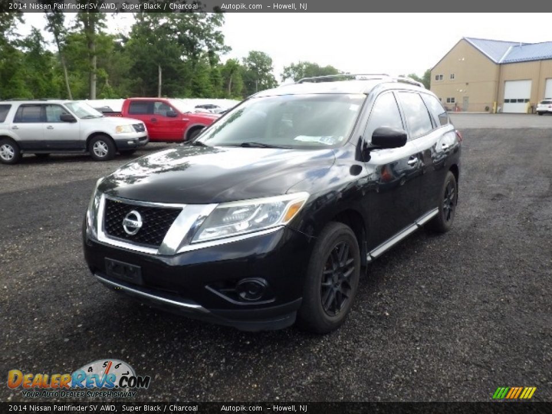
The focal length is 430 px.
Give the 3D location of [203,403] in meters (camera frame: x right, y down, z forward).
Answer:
(-0.40, 1.08, 2.37)

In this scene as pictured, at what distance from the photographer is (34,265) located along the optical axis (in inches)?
170

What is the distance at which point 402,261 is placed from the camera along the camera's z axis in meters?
4.34

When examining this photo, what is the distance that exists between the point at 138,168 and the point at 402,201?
2273 mm

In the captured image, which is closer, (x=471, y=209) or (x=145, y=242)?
(x=145, y=242)

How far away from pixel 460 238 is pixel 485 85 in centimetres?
5919

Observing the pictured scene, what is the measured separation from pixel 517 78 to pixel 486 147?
1873 inches

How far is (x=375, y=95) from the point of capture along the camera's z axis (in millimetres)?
3799

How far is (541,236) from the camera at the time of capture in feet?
16.4

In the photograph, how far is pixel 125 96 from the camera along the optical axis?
47.8 metres

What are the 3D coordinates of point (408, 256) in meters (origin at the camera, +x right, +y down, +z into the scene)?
(1.39, 0.52, 4.48)

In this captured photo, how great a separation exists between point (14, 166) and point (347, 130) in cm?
1138

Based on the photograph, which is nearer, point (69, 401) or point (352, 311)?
point (69, 401)

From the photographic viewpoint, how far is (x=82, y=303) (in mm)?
3471

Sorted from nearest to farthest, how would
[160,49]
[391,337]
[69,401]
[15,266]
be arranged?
[69,401] → [391,337] → [15,266] → [160,49]

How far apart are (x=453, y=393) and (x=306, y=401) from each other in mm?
823

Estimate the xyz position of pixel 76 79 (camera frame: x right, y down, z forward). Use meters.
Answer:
(-15.44, -9.87, 33.25)

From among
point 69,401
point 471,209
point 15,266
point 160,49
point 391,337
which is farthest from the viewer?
point 160,49

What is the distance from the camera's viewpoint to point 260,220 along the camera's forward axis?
249cm

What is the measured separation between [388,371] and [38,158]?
1357 centimetres

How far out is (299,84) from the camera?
4508mm

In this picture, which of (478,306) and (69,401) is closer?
(69,401)

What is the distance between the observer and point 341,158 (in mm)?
3141
